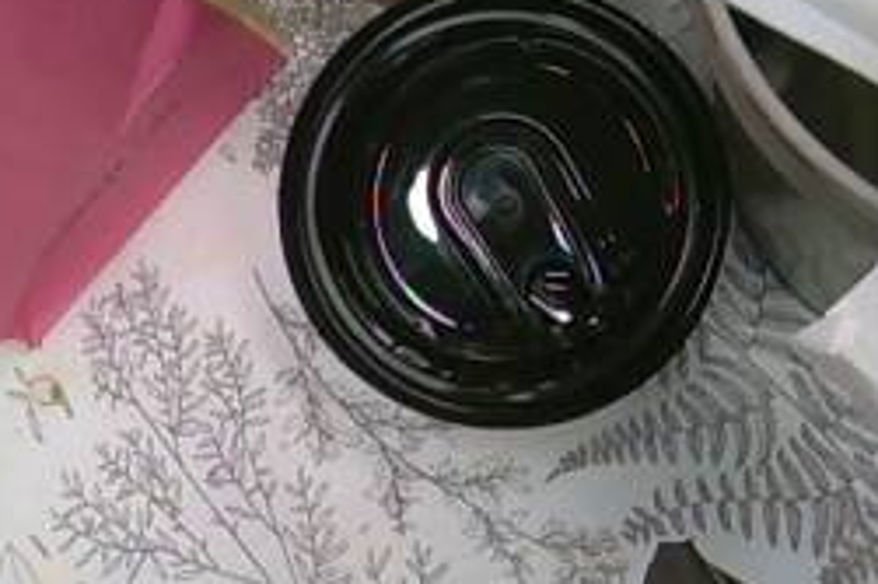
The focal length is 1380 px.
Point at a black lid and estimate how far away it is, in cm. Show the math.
Location: (508, 176)
Edges: (281, 206), (729, 206)
Apparent size = 729 - 281 = 448 px
Actual size ≈ 9.0 cm
Distance from the camera = focal length × actual size / apparent size = 1380 × 9.0 / 448 = 27.7 cm
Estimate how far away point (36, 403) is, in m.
0.379
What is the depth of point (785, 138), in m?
0.169
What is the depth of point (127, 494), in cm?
36.9
